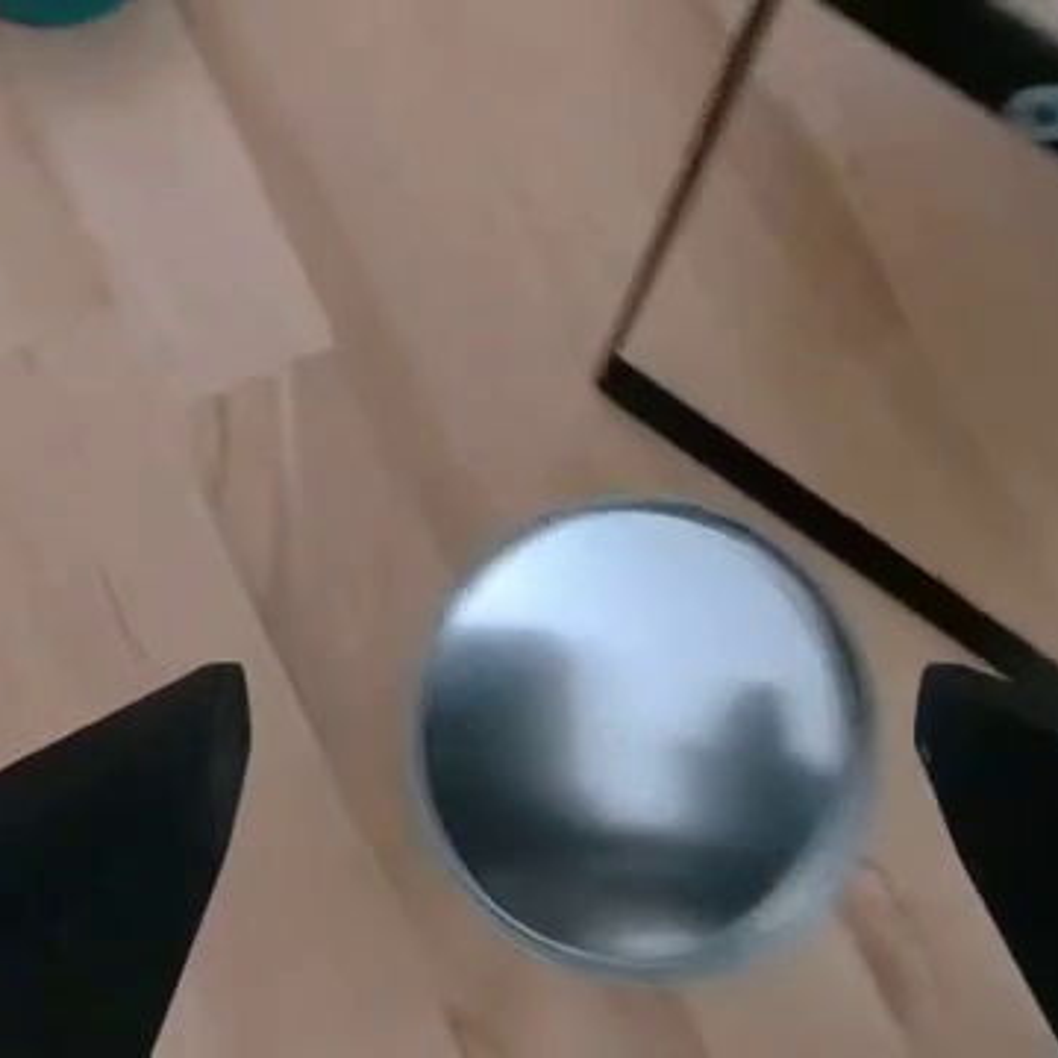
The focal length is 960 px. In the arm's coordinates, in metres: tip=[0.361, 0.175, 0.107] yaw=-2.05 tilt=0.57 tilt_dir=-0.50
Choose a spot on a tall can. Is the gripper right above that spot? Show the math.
Tall can: pixel (648, 730)
Spot straight below the gripper: (580, 704)
Gap right in the picture ≈ 0.010 m
Gap up in the picture ≈ -0.004 m
Picture right, in the arm's axes = (cos(yaw), sin(yaw)) = (cos(-2.05), sin(-2.05)) = (-0.461, -0.887)
Picture up, in the arm's axes = (-sin(yaw), cos(yaw)) = (0.887, -0.461)
Move = gap right × picture right + gap up × picture up = 0.010 × (-0.461, -0.887) + (-0.004) × (0.887, -0.461) = (-0.008, -0.007) m
Target = tip + move = (0.361, 0.175) + (-0.008, -0.007) = (0.353, 0.168) m
Distance to move = √((-0.008)² + (-0.007)²) = 0.011 m
Lined up (within 0.02 m)? 0.011 < 0.02, so yes
